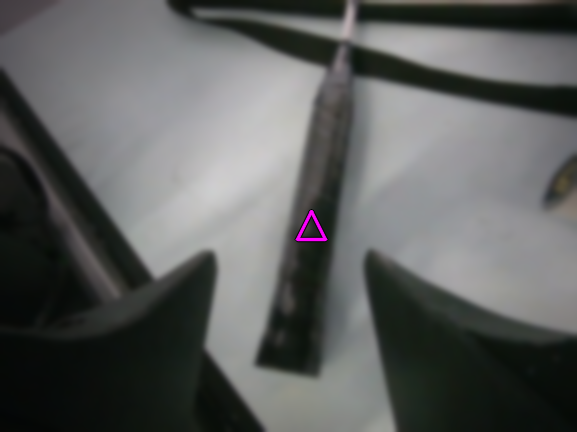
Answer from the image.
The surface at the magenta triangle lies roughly 3.5cm from the fingertips.
